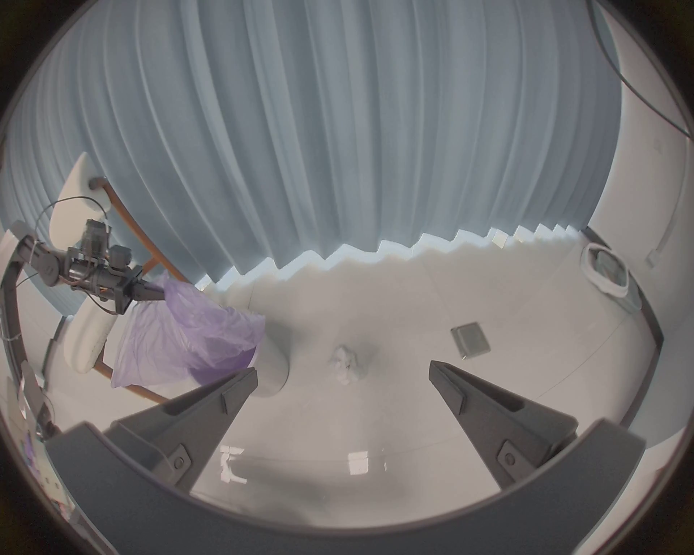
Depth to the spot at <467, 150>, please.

52.7 cm

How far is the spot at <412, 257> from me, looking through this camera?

81.9 cm

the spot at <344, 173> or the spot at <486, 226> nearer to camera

the spot at <344, 173>

